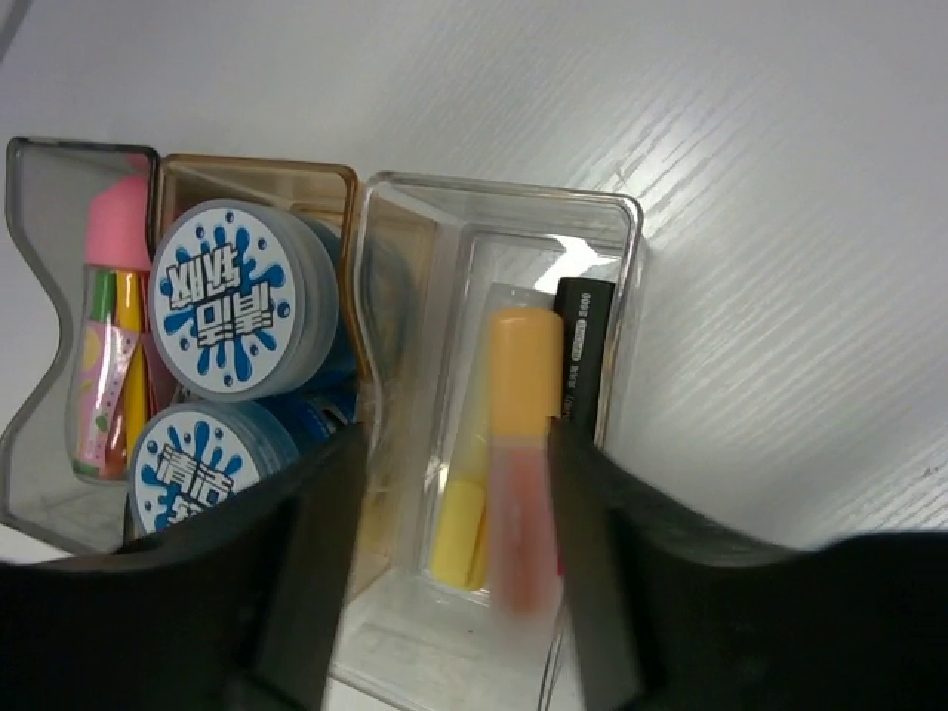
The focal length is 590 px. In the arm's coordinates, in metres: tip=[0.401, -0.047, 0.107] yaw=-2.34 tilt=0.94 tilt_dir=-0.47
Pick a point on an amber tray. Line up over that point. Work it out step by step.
Amber tray: at (268, 166)
Spot straight below the gripper: (510, 419)
Error right in the image ≈ -0.064 m
Error up in the image ≈ 0.080 m
Image right, in the arm's axes = (cos(yaw), sin(yaw)) = (cos(-2.34), sin(-2.34)) = (-0.696, -0.718)
Image up, in the arm's axes = (-sin(yaw), cos(yaw)) = (0.718, -0.696)
Move = error right × image right + error up × image up = -0.064 × (-0.696, -0.718) + 0.080 × (0.718, -0.696) = (0.102, -0.010) m
Goal = tip + move = (0.401, -0.047) + (0.102, -0.010) = (0.503, -0.057) m
Distance to move = √(0.102² + (-0.010)²) = 0.102 m
Already lined up (within 0.02 m)? 0.102 ≥ 0.02, so no
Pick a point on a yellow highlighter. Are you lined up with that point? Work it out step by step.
Yellow highlighter: at (461, 535)
Spot straight below the gripper: (510, 419)
Error right in the image ≈ -0.025 m
Error up in the image ≈ -0.043 m
Image right, in the arm's axes = (cos(yaw), sin(yaw)) = (cos(-2.34), sin(-2.34)) = (-0.696, -0.718)
Image up, in the arm's axes = (-sin(yaw), cos(yaw)) = (0.718, -0.696)
Move = error right × image right + error up × image up = -0.025 × (-0.696, -0.718) + (-0.043) × (0.718, -0.696) = (-0.013, 0.048) m
Goal = tip + move = (0.401, -0.047) + (-0.013, 0.048) = (0.388, 0.001) m
Distance to move = √((-0.013)² + 0.048²) = 0.050 m
Lined up (within 0.02 m)? 0.050 ≥ 0.02, so no
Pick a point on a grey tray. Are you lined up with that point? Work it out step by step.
Grey tray: at (59, 148)
Spot straight below the gripper: (510, 419)
Error right in the image ≈ -0.167 m
Error up in the image ≈ 0.102 m
Image right, in the arm's axes = (cos(yaw), sin(yaw)) = (cos(-2.34), sin(-2.34)) = (-0.696, -0.718)
Image up, in the arm's axes = (-sin(yaw), cos(yaw)) = (0.718, -0.696)
Move = error right × image right + error up × image up = -0.167 × (-0.696, -0.718) + 0.102 × (0.718, -0.696) = (0.189, 0.049) m
Goal = tip + move = (0.401, -0.047) + (0.189, 0.049) = (0.590, 0.002) m
Distance to move = √(0.189² + 0.049²) = 0.195 m
Lined up (within 0.02 m)? 0.195 ≥ 0.02, so no
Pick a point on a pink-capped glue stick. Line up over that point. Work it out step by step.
Pink-capped glue stick: at (111, 296)
Spot straight below the gripper: (510, 419)
Error right in the image ≈ -0.170 m
Error up in the image ≈ 0.048 m
Image right, in the arm's axes = (cos(yaw), sin(yaw)) = (cos(-2.34), sin(-2.34)) = (-0.696, -0.718)
Image up, in the arm's axes = (-sin(yaw), cos(yaw)) = (0.718, -0.696)
Move = error right × image right + error up × image up = -0.170 × (-0.696, -0.718) + 0.048 × (0.718, -0.696) = (0.153, 0.089) m
Goal = tip + move = (0.401, -0.047) + (0.153, 0.089) = (0.554, 0.042) m
Distance to move = √(0.153² + 0.089²) = 0.177 m
Already lined up (within 0.02 m)? 0.177 ≥ 0.02, so no
